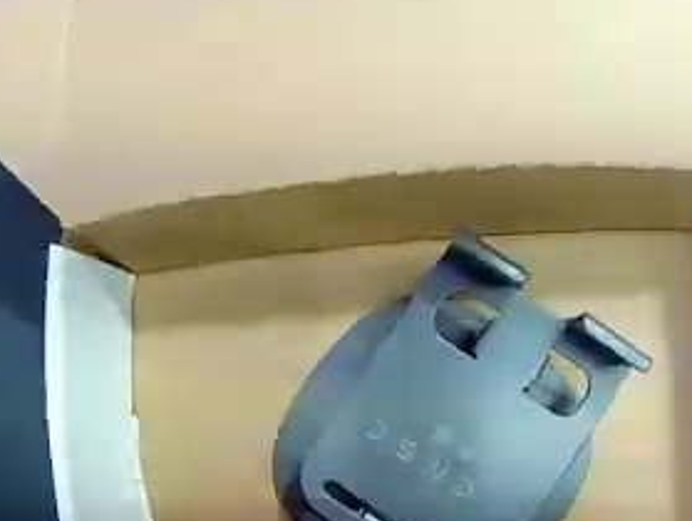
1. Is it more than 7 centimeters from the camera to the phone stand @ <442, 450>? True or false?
True
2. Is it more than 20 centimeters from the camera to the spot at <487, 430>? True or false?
False
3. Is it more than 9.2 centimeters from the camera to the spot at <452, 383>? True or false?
True
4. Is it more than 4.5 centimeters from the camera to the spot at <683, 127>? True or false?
True
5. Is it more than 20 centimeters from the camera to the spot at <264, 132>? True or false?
False
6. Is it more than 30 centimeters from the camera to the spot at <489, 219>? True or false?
False
